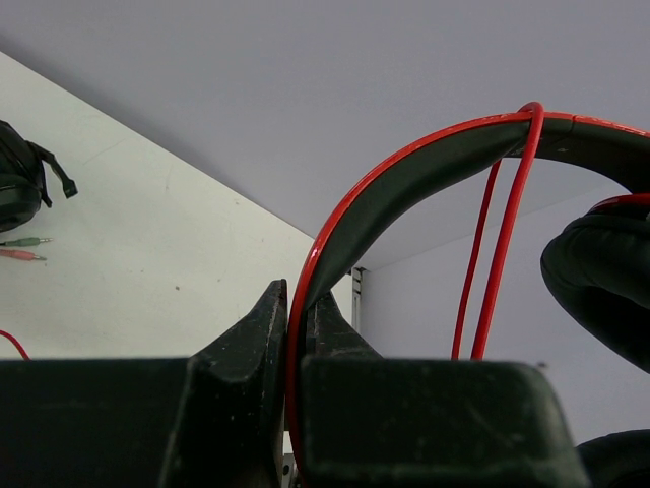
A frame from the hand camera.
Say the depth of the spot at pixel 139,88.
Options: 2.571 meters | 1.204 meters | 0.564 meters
0.564 meters

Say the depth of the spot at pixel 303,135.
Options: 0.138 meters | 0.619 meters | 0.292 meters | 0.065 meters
0.619 meters

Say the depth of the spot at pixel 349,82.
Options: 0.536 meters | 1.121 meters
0.536 meters

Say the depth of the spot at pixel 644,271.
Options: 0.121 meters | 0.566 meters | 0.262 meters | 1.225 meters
0.121 meters

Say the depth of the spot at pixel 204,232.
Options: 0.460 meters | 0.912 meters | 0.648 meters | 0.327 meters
0.648 meters

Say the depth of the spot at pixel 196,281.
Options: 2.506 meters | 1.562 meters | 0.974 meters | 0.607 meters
0.607 meters

